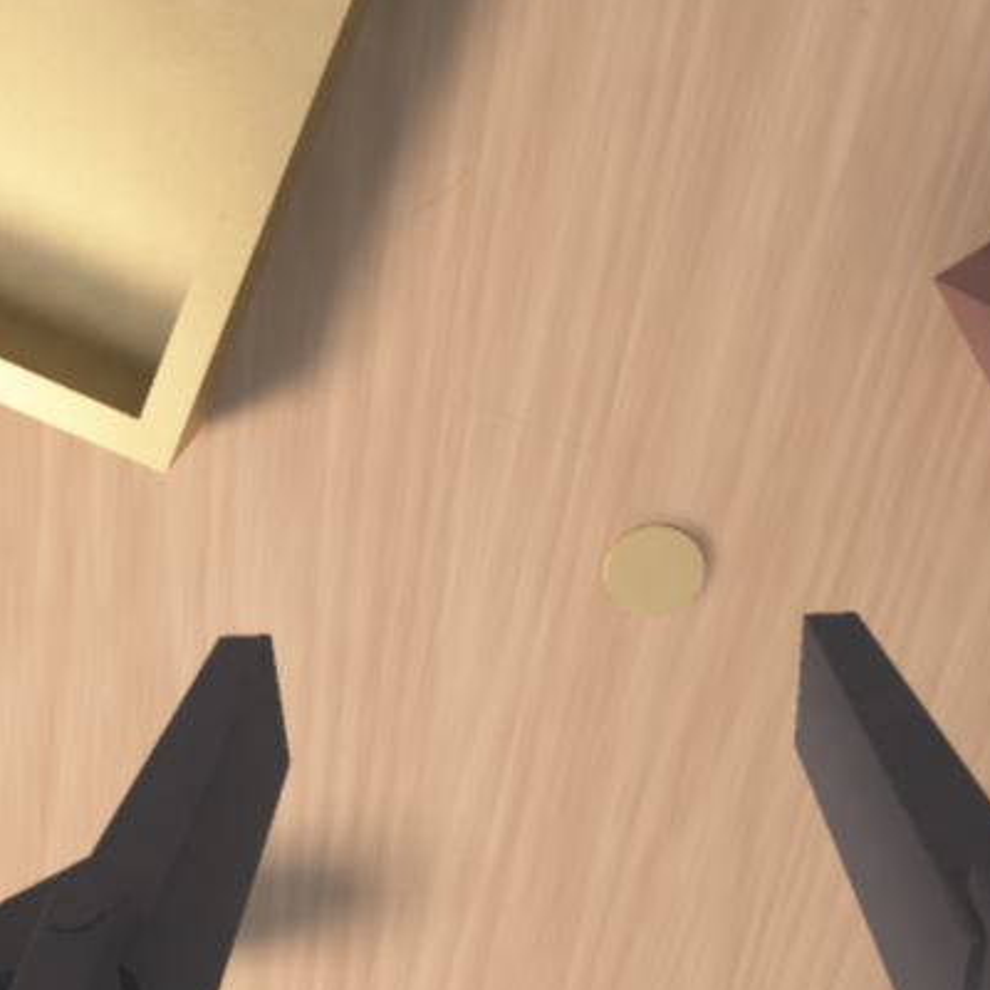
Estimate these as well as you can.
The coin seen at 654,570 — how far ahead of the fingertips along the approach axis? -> ~3.9 inches.
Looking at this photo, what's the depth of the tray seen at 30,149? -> ~8.2 inches.
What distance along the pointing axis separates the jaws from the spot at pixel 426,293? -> ~4.0 inches.
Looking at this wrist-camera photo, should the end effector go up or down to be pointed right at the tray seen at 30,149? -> Up.
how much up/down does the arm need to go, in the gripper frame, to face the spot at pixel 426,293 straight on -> Up: 1.2 inches.
